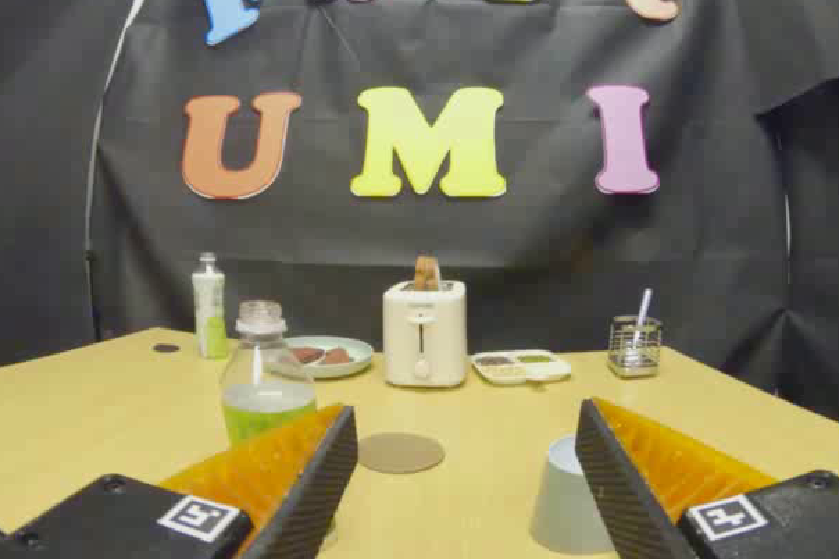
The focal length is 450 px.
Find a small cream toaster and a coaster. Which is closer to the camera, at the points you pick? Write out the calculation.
Small cream toaster: pixel (425, 312), depth ≈ 64.5 cm
Coaster: pixel (395, 451), depth ≈ 39.7 cm
Compare the depths: 39.7 < 64.5
Closer: coaster
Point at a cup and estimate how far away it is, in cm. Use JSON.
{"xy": [567, 527], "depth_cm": 22.1}
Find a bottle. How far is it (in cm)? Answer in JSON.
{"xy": [266, 385], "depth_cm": 21.3}
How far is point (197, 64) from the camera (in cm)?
93.8
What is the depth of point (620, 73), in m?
0.991
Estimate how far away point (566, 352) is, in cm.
93.2
